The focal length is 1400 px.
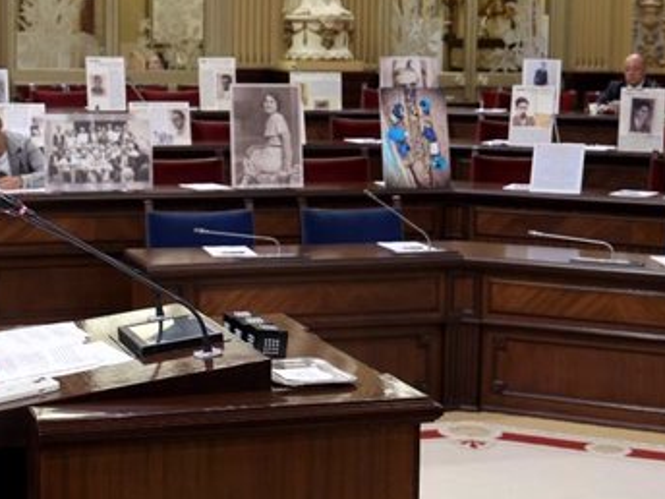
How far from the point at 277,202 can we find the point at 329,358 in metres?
4.13

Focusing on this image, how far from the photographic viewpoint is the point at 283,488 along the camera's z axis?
2475mm

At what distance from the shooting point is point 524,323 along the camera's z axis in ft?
19.4

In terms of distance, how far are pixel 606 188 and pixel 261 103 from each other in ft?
9.16

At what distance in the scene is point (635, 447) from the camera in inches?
219

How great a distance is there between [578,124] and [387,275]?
16.0 feet

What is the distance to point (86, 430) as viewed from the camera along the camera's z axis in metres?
2.31

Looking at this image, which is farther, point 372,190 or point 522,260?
point 372,190

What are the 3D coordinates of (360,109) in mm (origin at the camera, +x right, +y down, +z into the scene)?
(228, -1143, 11356)

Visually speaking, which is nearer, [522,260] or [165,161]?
[522,260]

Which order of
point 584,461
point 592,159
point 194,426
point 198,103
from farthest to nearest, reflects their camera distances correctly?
point 198,103 → point 592,159 → point 584,461 → point 194,426

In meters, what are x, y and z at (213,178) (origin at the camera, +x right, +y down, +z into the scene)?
(-0.63, -0.38, 7.42)

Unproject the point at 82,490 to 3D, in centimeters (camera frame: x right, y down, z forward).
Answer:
(-42, 40, 234)

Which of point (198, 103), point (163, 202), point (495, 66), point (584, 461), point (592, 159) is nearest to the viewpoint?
point (584, 461)

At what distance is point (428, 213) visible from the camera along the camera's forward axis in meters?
7.23

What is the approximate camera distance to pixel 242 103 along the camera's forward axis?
679cm

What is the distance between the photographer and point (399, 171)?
23.1ft

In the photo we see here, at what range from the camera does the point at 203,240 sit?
6.22 meters

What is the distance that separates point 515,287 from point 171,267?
1.47 meters

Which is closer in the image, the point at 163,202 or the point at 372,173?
the point at 163,202

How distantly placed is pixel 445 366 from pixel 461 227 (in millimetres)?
1344

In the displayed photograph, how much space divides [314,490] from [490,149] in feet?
19.8

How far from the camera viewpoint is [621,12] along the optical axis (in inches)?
517
